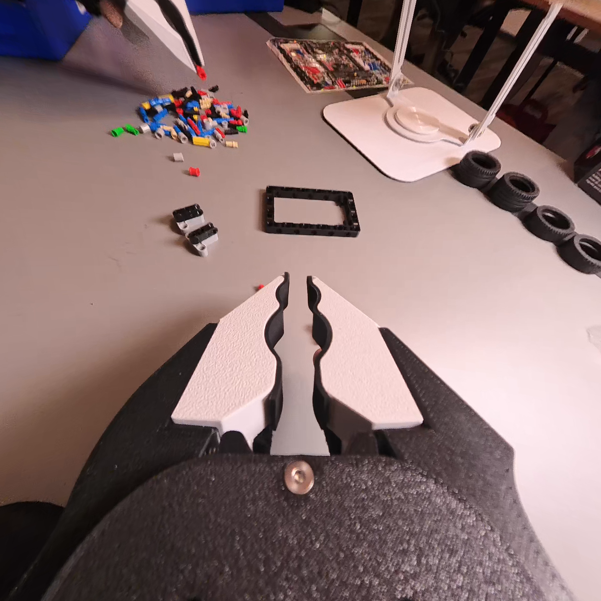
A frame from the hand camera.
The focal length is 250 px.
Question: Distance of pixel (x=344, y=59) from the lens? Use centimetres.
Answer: 43.6 centimetres.

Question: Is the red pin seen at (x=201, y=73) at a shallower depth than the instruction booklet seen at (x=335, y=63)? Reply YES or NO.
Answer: YES.

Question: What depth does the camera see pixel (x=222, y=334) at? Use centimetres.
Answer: 9.1 centimetres.

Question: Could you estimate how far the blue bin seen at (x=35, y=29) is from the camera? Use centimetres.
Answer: 28.6 centimetres.

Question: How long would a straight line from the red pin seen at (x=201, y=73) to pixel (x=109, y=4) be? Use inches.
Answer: 3.2 inches.

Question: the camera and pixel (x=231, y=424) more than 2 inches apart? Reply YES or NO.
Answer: YES.

